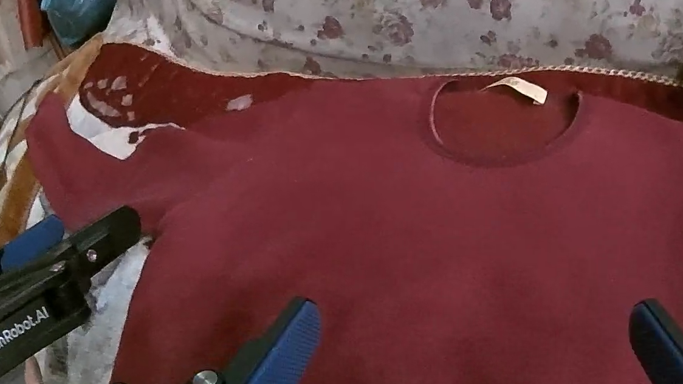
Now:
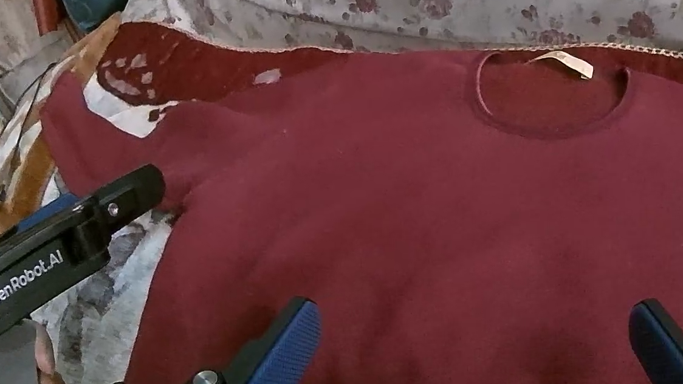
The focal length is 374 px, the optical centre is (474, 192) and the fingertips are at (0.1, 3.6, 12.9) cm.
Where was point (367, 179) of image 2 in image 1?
[324, 206]
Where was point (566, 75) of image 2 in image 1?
[519, 101]
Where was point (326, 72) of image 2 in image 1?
[291, 99]
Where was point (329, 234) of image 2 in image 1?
[291, 257]
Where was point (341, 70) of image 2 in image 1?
[305, 98]
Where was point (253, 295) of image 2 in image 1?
[223, 312]
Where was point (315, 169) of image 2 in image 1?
[277, 196]
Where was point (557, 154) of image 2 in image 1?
[503, 181]
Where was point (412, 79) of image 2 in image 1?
[372, 107]
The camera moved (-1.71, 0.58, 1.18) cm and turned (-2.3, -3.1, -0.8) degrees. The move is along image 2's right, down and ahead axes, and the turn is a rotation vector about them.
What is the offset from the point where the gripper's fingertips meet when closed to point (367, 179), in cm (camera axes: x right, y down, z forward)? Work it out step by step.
Same point in image 1: (324, 206)
Lens distortion: too large to triangulate
Estimated depth ~ 18.8 cm
Right of the camera ~ -5.6 cm
Down from the camera ~ -0.7 cm
From the fingertips = (right, down, depth) - fingertips = (-5.6, -0.7, 18.8) - (0.1, 3.6, 12.9) = (-5.7, -4.3, 5.9) cm
Would the fingertips close on that exact spot? no
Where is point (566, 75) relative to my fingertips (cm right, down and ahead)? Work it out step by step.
Same point in image 1: (519, 101)
Lens distortion: too large to triangulate
Estimated depth ~ 24.9 cm
Right of the camera ~ 6.4 cm
Down from the camera ~ -8.2 cm
From the fingertips = (right, down, depth) - fingertips = (6.4, -8.2, 24.9) - (0.1, 3.6, 12.9) = (6.3, -11.8, 12.0) cm
Would the fingertips close on that exact spot? no
